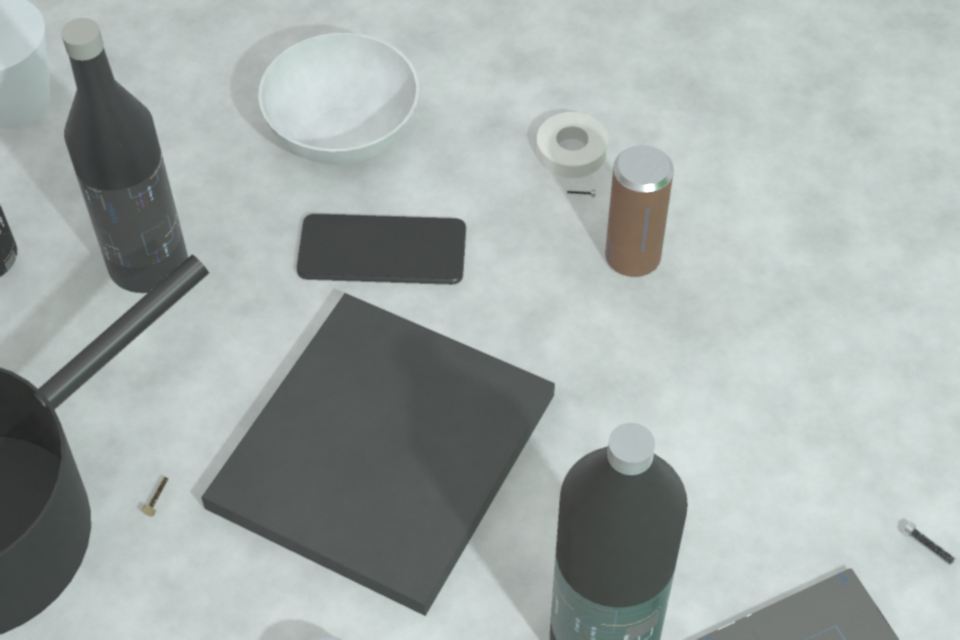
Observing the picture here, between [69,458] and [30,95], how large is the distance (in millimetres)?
462

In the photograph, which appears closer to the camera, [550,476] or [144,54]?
[550,476]

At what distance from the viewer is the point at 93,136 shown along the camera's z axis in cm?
132.2

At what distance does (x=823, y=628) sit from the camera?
1.282m

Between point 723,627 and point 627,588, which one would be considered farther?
point 723,627

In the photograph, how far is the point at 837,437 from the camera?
139.4 cm

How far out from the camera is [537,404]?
1389mm

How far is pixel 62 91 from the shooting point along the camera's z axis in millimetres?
1633

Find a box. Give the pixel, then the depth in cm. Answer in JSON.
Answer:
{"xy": [381, 451], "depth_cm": 136.3}

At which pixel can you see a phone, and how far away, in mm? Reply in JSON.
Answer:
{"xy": [382, 249], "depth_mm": 1504}

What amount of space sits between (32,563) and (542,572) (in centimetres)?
40.8

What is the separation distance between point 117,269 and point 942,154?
806 mm

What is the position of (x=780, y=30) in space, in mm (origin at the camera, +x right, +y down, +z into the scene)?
(315, -304, 1677)

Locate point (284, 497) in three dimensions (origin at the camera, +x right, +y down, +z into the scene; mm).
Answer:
(-164, 149, 1338)

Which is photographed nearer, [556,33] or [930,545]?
[930,545]

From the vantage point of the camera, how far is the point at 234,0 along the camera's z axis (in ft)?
5.600

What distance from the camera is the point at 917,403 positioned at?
4.637 ft

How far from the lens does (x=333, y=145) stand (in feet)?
5.197

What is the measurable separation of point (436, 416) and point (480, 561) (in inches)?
5.31
